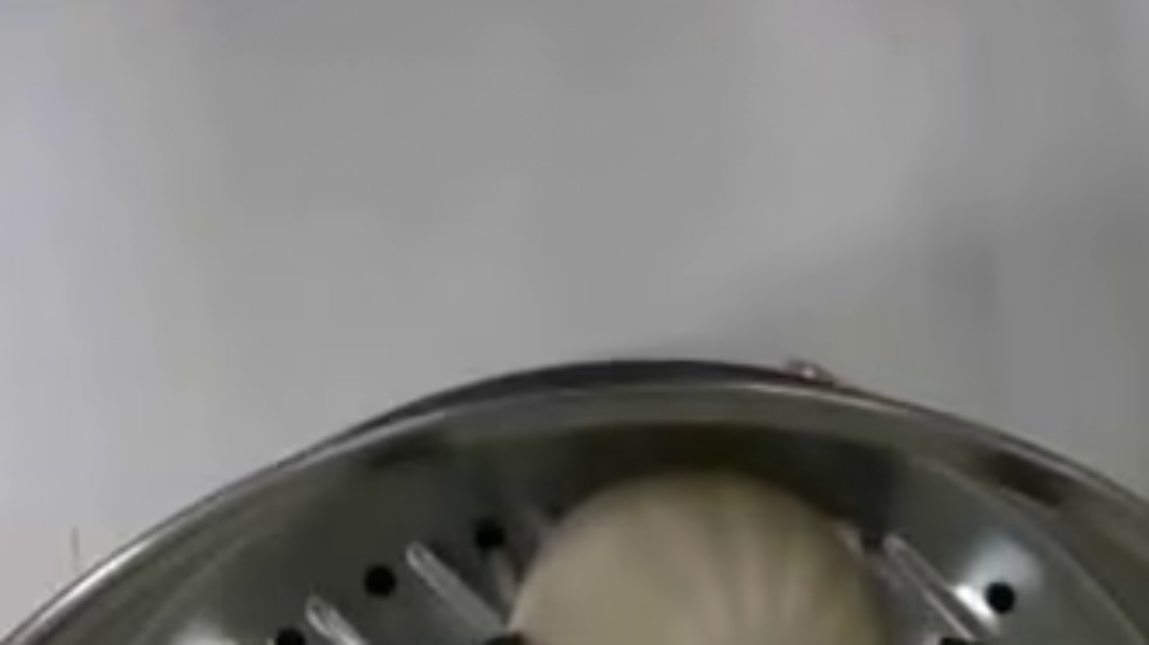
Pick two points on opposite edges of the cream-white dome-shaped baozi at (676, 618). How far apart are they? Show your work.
Physical size ~ 8.0 cm
Endpoints: (512, 618), (883, 618)
Apparent size = 883 - 512 = 371 px
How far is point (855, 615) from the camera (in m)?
0.23
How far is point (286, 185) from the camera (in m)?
0.38
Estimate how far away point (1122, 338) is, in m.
0.41
